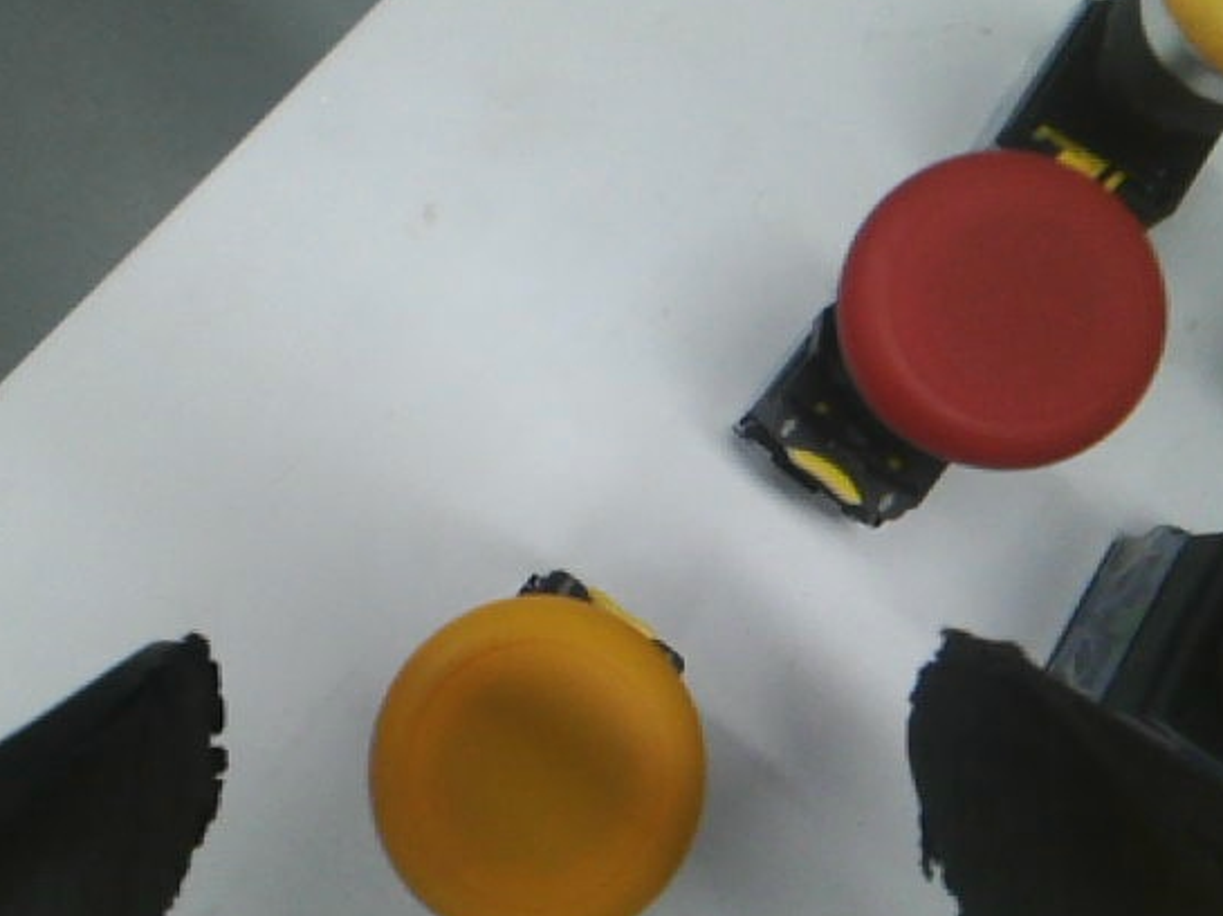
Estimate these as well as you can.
In the wrist camera image, does the yellow button at (x=537, y=755) need to be moved right or left to be at the red button at (x=1001, y=286)?
=> right
To bring the red button at (x=1001, y=286) over to the yellow button at (x=537, y=755), does the robot need to move it down or up in the image?
=> down
So the gripper opens to 2.3 cm. Is the red button at (x=1001, y=286) too wide for it? Return a boolean.
=> true
